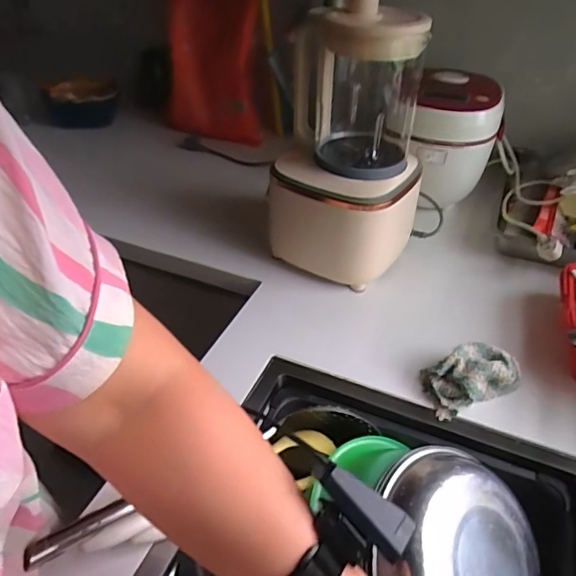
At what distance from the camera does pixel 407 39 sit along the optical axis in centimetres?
55.1

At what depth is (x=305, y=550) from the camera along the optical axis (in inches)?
11.46

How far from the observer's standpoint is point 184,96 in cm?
130.7

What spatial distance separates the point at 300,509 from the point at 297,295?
1.546 ft

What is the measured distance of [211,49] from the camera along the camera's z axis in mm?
1200

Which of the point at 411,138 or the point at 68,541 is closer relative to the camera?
the point at 68,541

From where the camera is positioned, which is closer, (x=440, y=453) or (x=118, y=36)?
(x=440, y=453)

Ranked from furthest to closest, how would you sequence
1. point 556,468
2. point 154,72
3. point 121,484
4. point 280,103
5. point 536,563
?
point 154,72
point 280,103
point 556,468
point 536,563
point 121,484

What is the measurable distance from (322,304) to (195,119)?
2.618 ft

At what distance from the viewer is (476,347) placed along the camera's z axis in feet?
1.977

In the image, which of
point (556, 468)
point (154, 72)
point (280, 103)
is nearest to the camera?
point (556, 468)

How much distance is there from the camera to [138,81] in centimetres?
142.5

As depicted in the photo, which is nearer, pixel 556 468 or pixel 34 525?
pixel 34 525

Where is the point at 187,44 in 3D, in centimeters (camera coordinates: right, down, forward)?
(-25.8, -62.8, 124.1)

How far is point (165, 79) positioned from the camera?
4.408 ft

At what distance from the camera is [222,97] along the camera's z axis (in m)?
1.226

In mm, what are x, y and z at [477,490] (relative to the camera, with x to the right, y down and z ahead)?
(183, 196, 462)

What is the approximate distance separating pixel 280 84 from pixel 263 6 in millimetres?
169

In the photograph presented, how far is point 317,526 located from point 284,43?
1.045 m

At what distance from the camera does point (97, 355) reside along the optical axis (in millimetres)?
255

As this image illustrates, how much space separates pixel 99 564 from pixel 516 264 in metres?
0.736

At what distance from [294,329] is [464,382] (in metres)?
0.291

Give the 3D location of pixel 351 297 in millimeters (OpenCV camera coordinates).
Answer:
(100, 15, 752)
